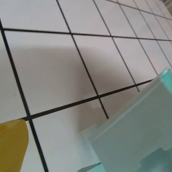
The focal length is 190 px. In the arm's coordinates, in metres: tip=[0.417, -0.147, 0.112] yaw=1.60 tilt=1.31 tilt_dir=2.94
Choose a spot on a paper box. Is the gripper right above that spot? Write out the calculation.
Paper box: pixel (139, 131)
Where the gripper would land: (16, 170)
Gap right in the picture ~ 0.071 m
Gap up in the picture ~ 0.029 m
Picture right, in the arm's axes = (cos(yaw), sin(yaw)) = (cos(1.60), sin(1.60)) = (-0.029, 1.000)
Picture up, in the arm's axes = (-sin(yaw), cos(yaw)) = (-1.000, -0.029)
Move = gap right * picture right + gap up * picture up = 0.071 * (-0.029, 1.000) + 0.029 * (-1.000, -0.029) = (-0.031, 0.070) m
New position = tip + move = (0.417, -0.147) + (-0.031, 0.070) = (0.386, -0.077) m
Distance to move = sqrt((-0.031)**2 + 0.070**2) = 0.077 m
Lined up (within 0.02 m)? 0.077 >= 0.02, so no
